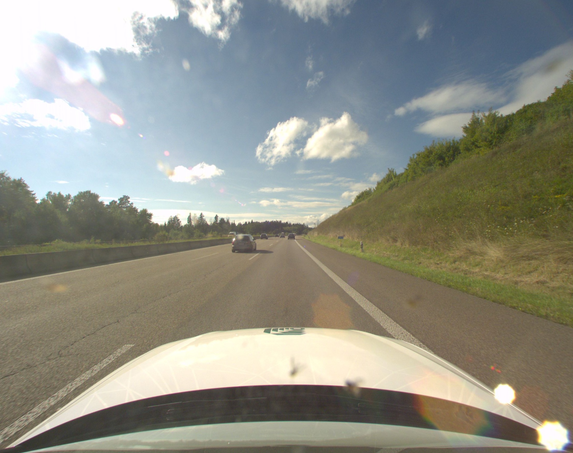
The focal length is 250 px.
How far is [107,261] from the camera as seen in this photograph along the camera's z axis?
14501 millimetres

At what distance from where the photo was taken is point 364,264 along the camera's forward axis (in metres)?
11.9

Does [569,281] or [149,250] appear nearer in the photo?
[569,281]

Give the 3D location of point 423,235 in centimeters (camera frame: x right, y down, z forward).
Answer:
(871, 57, 1622)

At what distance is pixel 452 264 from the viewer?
11.7 meters

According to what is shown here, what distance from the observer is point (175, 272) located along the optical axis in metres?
10.3

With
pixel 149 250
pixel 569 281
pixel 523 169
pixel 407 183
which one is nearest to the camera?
pixel 569 281

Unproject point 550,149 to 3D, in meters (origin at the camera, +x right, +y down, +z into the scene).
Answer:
(16.47, -4.71, 16.21)

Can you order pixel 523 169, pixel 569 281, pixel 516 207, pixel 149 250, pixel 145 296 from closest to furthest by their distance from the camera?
pixel 145 296 → pixel 569 281 → pixel 516 207 → pixel 523 169 → pixel 149 250

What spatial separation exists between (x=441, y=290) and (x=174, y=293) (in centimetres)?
702

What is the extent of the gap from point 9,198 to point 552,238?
80.3 m

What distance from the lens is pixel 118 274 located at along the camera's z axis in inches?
385

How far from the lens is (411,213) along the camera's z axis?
23.9 m

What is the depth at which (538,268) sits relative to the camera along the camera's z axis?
8.24 meters

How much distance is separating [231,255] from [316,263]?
7756mm

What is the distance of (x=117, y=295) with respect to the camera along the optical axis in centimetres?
641

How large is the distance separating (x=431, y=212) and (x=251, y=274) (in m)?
16.6

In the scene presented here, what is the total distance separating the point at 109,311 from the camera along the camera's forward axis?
5088mm

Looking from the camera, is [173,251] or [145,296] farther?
[173,251]

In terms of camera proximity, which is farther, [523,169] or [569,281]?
[523,169]

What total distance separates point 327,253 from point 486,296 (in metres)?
13.0

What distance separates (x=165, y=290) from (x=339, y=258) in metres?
10.1

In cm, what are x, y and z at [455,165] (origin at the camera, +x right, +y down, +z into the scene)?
(1819, -640, 2759)
